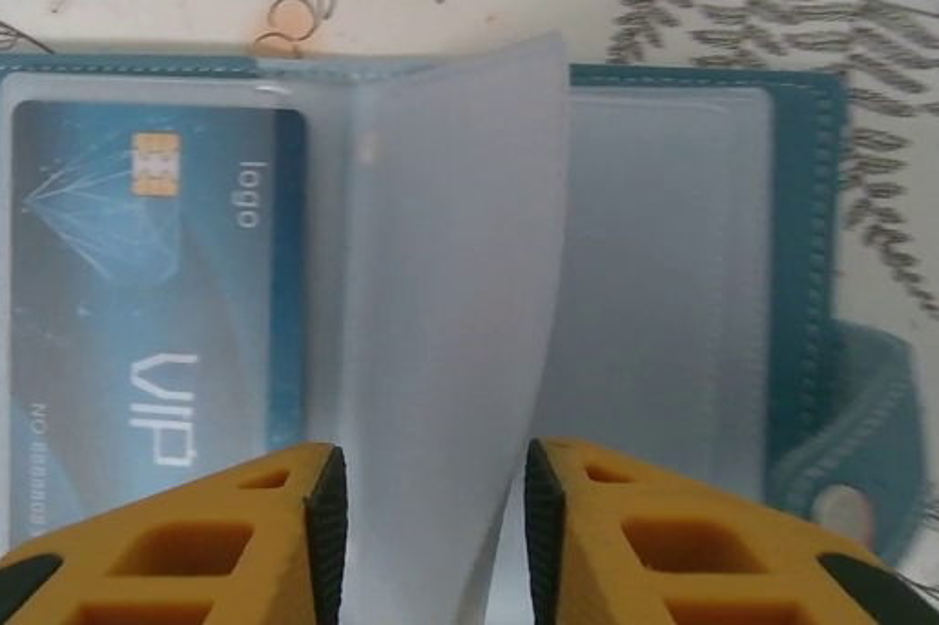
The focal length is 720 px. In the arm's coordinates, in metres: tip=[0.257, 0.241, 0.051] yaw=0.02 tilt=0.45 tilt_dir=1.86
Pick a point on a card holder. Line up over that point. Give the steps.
Card holder: at (650, 254)
Going straight down, the gripper lands at: (456, 416)
Error right in the image ~ 0.033 m
Error up in the image ~ 0.026 m
Image right, in the arm's axes = (cos(yaw), sin(yaw)) = (cos(0.02), sin(0.02)) = (1.000, 0.020)
Image up, in the arm's axes = (-sin(yaw), cos(yaw)) = (-0.020, 1.000)
Move = error right * image right + error up * image up = 0.033 * (1.000, 0.020) + 0.026 * (-0.020, 1.000) = (0.032, 0.027) m
New position = tip + move = (0.257, 0.241) + (0.032, 0.027) = (0.289, 0.268) m
Distance to move = sqrt(0.032**2 + 0.027**2) = 0.042 m
Already lined up (within 0.02 m)? 0.042 >= 0.02, so no
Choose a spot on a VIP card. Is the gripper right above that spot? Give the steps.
VIP card: at (148, 274)
Going straight down, the gripper lands at: (456, 416)
Error right in the image ~ -0.056 m
Error up in the image ~ 0.023 m
Image right, in the arm's axes = (cos(yaw), sin(yaw)) = (cos(0.02), sin(0.02)) = (1.000, 0.020)
Image up, in the arm's axes = (-sin(yaw), cos(yaw)) = (-0.020, 1.000)
Move = error right * image right + error up * image up = -0.056 * (1.000, 0.020) + 0.023 * (-0.020, 1.000) = (-0.056, 0.022) m
New position = tip + move = (0.257, 0.241) + (-0.056, 0.022) = (0.201, 0.263) m
Distance to move = sqrt((-0.056)**2 + 0.022**2) = 0.060 m
Lined up (within 0.02 m)? 0.060 >= 0.02, so no
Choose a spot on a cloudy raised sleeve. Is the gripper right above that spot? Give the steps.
Cloudy raised sleeve: at (440, 327)
Going straight down, the gripper lands at: (456, 416)
Error right in the image ~ -0.003 m
Error up in the image ~ 0.014 m
Image right, in the arm's axes = (cos(yaw), sin(yaw)) = (cos(0.02), sin(0.02)) = (1.000, 0.020)
Image up, in the arm's axes = (-sin(yaw), cos(yaw)) = (-0.020, 1.000)
Move = error right * image right + error up * image up = -0.003 * (1.000, 0.020) + 0.014 * (-0.020, 1.000) = (-0.003, 0.014) m
New position = tip + move = (0.257, 0.241) + (-0.003, 0.014) = (0.254, 0.255) m
Distance to move = sqrt((-0.003)**2 + 0.014**2) = 0.014 m
Lined up (within 0.02 m)? 0.014 < 0.02, so yes
